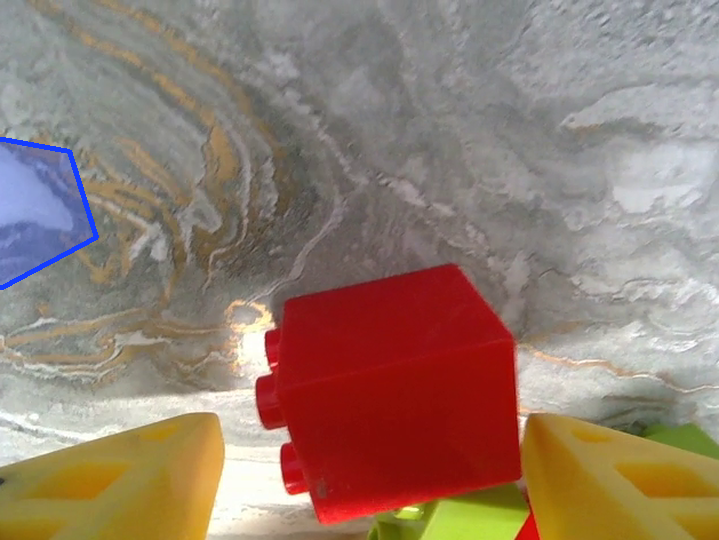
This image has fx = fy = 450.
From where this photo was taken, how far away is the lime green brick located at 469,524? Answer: Its depth is about 8.3 cm.
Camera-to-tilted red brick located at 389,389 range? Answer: Looks like 6.7 cm.
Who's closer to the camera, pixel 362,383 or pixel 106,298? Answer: The nearer one is pixel 362,383.
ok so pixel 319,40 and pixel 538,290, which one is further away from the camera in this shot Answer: It's pixel 538,290.
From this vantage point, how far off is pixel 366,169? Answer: The camera is 8.8 cm from pixel 366,169.
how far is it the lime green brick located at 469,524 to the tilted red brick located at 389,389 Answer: My estimate is 3.7 cm.
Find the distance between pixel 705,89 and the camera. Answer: Pixel 705,89 sits about 8.8 cm away.
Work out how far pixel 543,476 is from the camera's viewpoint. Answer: About 8.2 cm from the camera.
